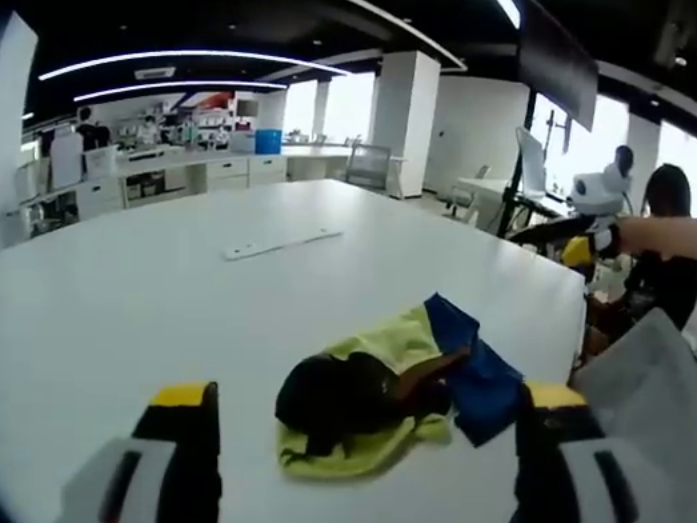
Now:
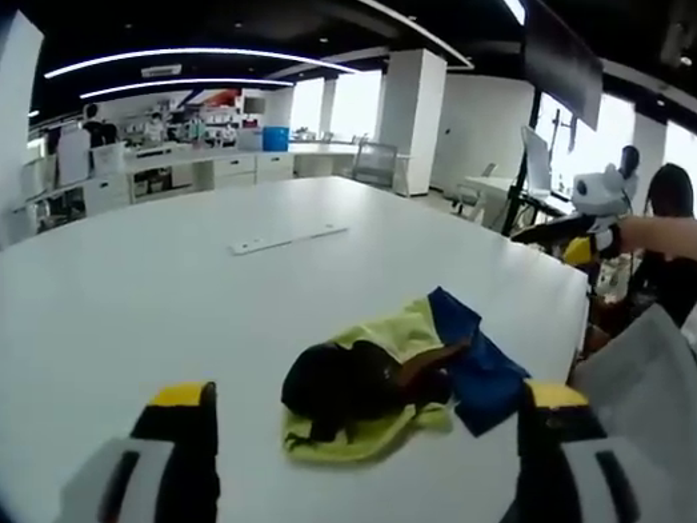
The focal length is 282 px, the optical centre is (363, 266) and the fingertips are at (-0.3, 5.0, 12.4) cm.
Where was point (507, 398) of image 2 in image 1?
[507, 406]
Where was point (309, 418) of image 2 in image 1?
[305, 433]
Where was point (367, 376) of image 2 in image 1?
[364, 388]
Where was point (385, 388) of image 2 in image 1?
[383, 401]
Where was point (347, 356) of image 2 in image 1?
[342, 368]
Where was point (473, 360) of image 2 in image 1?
[473, 369]
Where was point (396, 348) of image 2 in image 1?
[393, 359]
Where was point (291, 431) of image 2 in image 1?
[286, 447]
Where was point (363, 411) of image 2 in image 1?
[360, 425]
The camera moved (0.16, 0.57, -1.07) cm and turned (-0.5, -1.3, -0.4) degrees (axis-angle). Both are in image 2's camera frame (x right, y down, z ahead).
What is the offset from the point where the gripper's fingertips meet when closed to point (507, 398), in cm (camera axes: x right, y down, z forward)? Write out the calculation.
Same point in image 1: (507, 406)
Lens distortion: too large to triangulate
Depth: about 25.7 cm
Right of the camera: about 15.8 cm
Down from the camera: about 14.6 cm
From the fingertips = (right, down, depth) - fingertips = (15.8, 14.6, 25.7) - (-0.3, 5.0, 12.4) = (16.1, 9.6, 13.3) cm
Is that point where the fingertips would close? no
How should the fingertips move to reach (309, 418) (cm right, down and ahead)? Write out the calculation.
Same point in image 1: (305, 433)
Lens distortion: too large to triangulate
Depth: about 21.6 cm
Right of the camera: about -4.7 cm
Down from the camera: about 13.2 cm
From the fingertips = (right, down, depth) - fingertips = (-4.7, 13.2, 21.6) - (-0.3, 5.0, 12.4) = (-4.4, 8.2, 9.2) cm
Is that point where the fingertips would close? no
